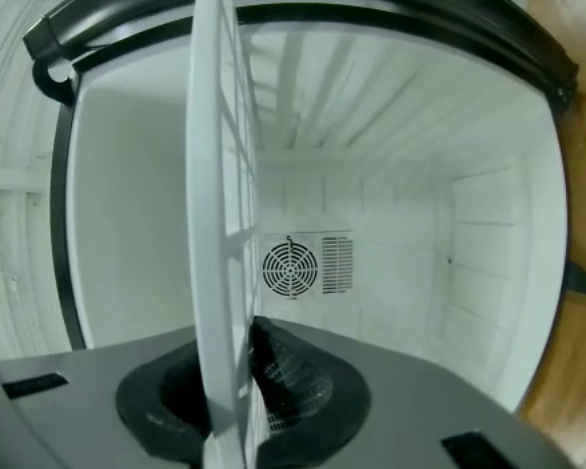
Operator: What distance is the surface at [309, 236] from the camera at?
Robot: Roughly 301mm.
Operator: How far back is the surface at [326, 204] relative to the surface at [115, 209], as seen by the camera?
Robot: Roughly 186mm.
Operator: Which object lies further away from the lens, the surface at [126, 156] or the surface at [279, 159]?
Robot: The surface at [279, 159].
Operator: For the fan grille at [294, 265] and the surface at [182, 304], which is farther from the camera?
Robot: The fan grille at [294, 265].
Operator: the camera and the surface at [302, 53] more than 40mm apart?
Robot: Yes.
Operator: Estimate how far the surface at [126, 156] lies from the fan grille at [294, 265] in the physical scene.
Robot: Roughly 250mm.
